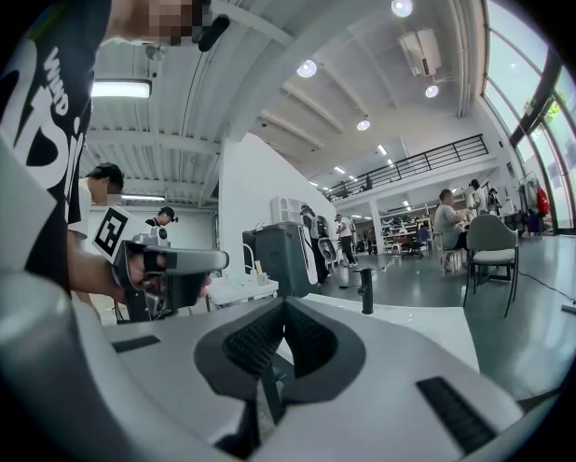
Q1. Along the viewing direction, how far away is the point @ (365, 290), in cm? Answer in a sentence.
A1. The point @ (365, 290) lies at roughly 47 cm from the camera.

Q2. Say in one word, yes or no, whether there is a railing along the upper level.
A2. Yes

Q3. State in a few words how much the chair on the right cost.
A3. Can't tell from the photo.

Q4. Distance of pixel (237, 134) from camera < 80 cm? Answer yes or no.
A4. no

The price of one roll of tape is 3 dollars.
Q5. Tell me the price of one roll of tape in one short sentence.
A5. One roll of tape costs 3 dollars.

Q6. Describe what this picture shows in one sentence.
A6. A wide-angle view from a gripper shows a bright, high-ceilinged workshop with several people, a chair, tables, a white partition wall and an upper level, with someone on the left holding a device that has a black-and-white square marker.

